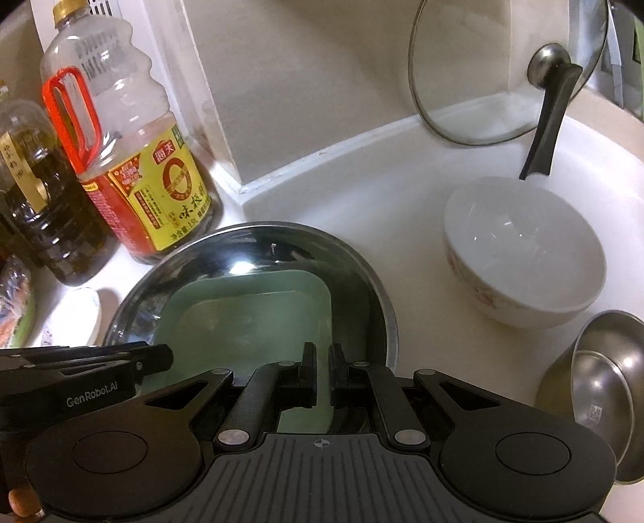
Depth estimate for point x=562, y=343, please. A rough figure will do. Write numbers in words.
Seventeen centimetres.
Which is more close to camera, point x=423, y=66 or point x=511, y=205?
Point x=511, y=205.
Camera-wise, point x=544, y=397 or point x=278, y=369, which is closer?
Point x=278, y=369.
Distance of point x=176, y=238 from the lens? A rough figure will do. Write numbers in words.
Twenty-seven centimetres.
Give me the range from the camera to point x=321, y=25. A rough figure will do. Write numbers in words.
Eighteen centimetres.
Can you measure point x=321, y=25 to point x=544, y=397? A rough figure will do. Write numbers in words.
Thirty-one centimetres.
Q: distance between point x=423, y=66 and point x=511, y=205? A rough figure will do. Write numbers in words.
Eighteen centimetres.
